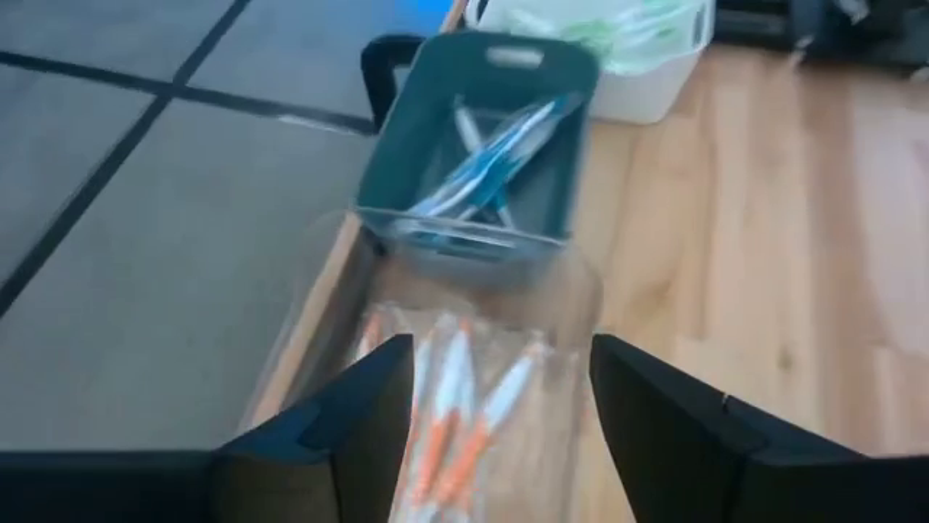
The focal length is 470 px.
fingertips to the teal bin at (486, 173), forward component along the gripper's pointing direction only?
About 10.4 inches
